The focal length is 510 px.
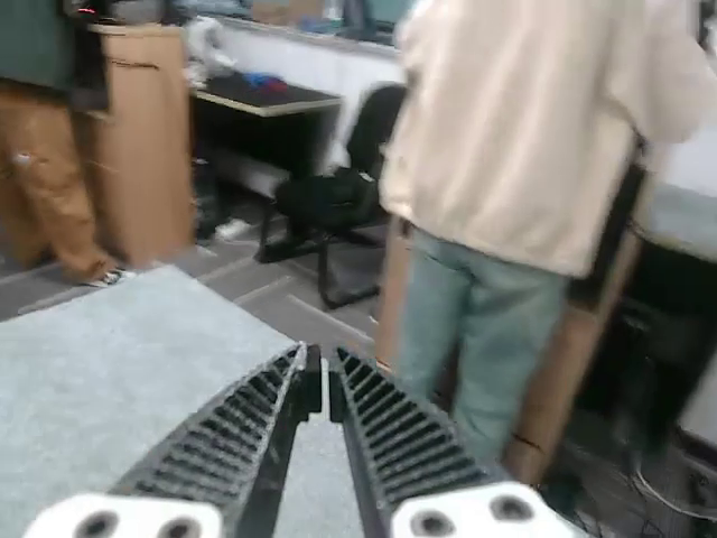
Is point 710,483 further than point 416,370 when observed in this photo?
Yes

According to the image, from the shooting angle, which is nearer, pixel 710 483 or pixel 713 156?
pixel 713 156

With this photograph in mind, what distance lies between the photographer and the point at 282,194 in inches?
71.24

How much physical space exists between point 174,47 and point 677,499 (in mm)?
1997

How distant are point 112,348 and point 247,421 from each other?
22.90 inches

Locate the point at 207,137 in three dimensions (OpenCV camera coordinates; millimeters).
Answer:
(-704, -608, 2487)

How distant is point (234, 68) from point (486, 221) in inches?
71.40

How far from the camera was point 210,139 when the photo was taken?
2.49m

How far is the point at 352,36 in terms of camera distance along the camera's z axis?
193.0cm

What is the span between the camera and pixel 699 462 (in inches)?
54.53

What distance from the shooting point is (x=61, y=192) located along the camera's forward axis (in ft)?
5.32

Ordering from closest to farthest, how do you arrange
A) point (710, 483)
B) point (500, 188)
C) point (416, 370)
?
point (500, 188) → point (416, 370) → point (710, 483)

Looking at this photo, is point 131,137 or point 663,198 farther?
point 131,137

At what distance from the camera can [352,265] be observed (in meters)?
2.12

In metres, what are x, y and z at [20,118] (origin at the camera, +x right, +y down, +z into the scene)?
(-0.955, -0.414, 1.469)

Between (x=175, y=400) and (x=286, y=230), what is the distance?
1785mm

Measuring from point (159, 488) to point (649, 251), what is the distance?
3.833 feet

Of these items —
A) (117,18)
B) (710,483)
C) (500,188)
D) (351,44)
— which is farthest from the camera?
(351,44)

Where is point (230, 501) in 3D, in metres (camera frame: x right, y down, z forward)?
(-0.019, 0.037, 0.080)

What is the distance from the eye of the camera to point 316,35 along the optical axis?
200.6 centimetres

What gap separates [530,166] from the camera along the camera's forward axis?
0.72 meters

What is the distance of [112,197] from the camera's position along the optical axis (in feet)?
6.08
